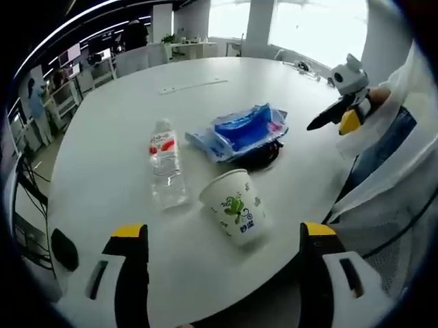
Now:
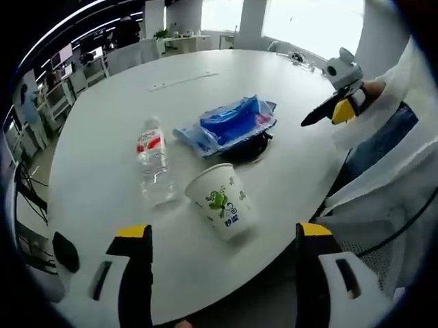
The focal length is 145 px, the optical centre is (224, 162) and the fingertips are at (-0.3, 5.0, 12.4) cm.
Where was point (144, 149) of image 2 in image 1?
[157, 151]
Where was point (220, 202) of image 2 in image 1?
[236, 208]
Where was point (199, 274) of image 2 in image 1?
[208, 280]
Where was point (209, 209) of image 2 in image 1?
[224, 214]
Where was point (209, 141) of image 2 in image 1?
[223, 146]
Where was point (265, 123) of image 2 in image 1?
[277, 131]
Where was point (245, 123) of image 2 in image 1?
[258, 130]
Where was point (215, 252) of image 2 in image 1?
[226, 258]
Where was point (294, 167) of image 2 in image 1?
[303, 174]
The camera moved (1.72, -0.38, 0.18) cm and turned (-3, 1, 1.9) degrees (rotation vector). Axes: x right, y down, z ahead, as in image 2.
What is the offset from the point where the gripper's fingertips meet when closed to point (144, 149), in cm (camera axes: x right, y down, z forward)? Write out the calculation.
Match in image 1: (157, 151)
Lens distortion: too large to triangulate
Estimated depth ≈ 19.5 cm
Right of the camera ≈ -12.1 cm
Down from the camera ≈ -2.0 cm
From the fingertips = (right, down, depth) − fingertips = (-12.1, -2.0, 19.5) − (-0.3, 5.0, 12.4) = (-11.8, -7.0, 7.1) cm
Between the fingers? no
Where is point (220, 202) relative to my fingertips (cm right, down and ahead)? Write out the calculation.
Match in image 1: (236, 208)
Lens distortion: small
With the camera's turn undone = (236, 208) rotated by (3, -1, -1.9) degrees = (235, 199)
Shift in x = 235 − 220 = 15 px
Pixels from centre = 235 − 224 = 11 px
Depth = (focal length × move right − pixels from centre × move ahead) / shift = (145 × 1.72 − 11 × 0.18) / 15 = (249.4 − 1.98) / 15 = 247.42 / 15 = 16.5 cm
Right of the camera ≈ -0.4 cm
Down from the camera ≈ 4.7 cm
From the fingertips = (right, down, depth) − fingertips = (-0.4, 4.7, 16.5) − (-0.3, 5.0, 12.4) = (-0.1, -0.3, 4.1) cm
Between the fingers? no
